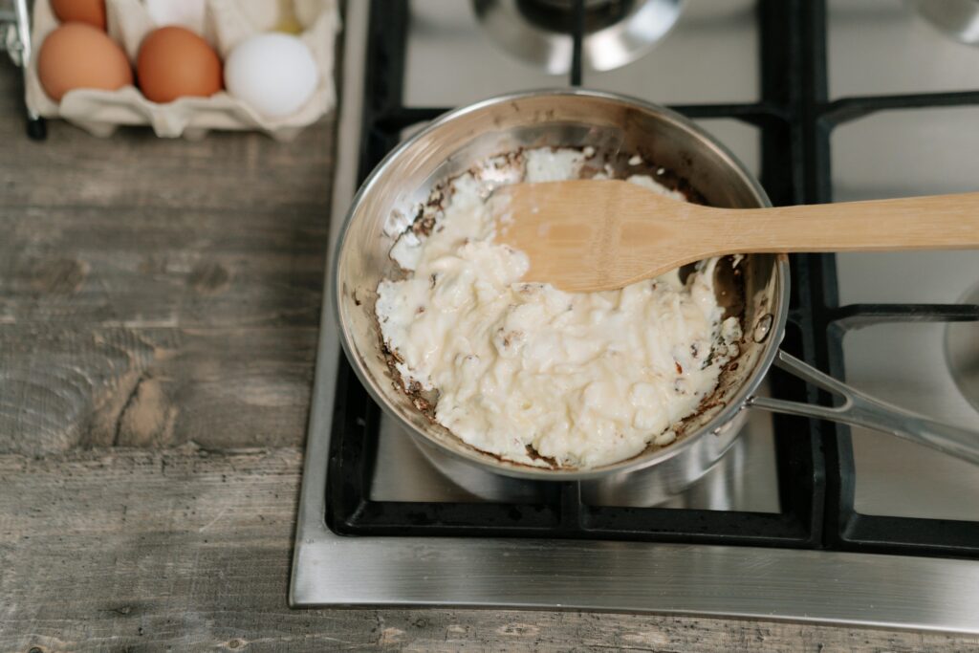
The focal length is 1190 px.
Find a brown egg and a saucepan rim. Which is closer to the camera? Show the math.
Brown egg: pixel (81, 60), depth ≈ 57.8 cm
Saucepan rim: pixel (635, 460), depth ≈ 47.6 cm
Compare the depths: 47.6 < 57.8
Closer: saucepan rim
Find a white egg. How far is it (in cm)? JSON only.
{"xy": [271, 74], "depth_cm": 58.4}
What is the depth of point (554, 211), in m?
0.55
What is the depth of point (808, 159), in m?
0.54
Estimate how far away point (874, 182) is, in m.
0.57
